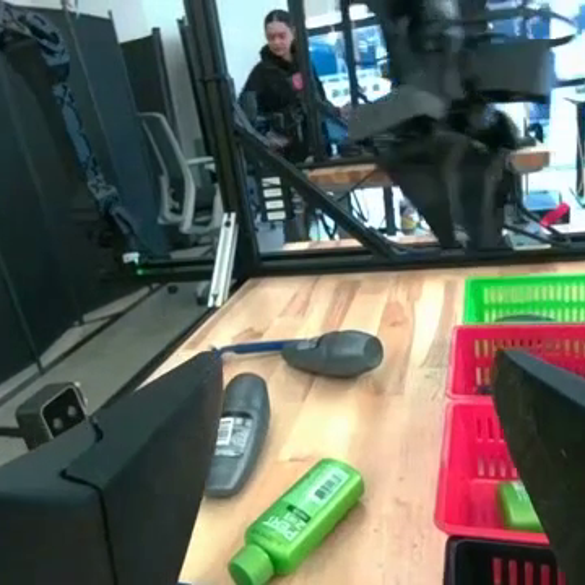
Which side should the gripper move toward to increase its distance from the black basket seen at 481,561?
left

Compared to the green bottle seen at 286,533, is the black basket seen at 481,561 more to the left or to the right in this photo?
right

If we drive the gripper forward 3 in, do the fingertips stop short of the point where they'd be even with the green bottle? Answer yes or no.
yes

